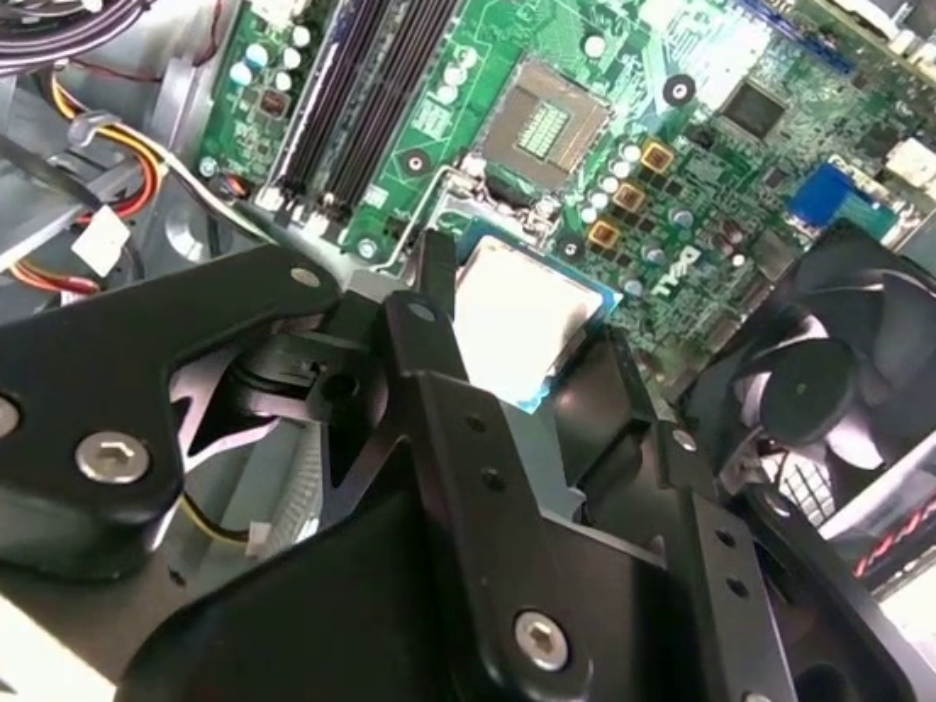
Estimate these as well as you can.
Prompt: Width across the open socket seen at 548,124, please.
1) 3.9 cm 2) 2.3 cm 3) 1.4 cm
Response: 1) 3.9 cm

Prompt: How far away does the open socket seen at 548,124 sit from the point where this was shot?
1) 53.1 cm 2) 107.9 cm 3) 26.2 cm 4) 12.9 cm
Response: 3) 26.2 cm

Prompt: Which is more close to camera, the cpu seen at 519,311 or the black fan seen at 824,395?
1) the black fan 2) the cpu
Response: 2) the cpu

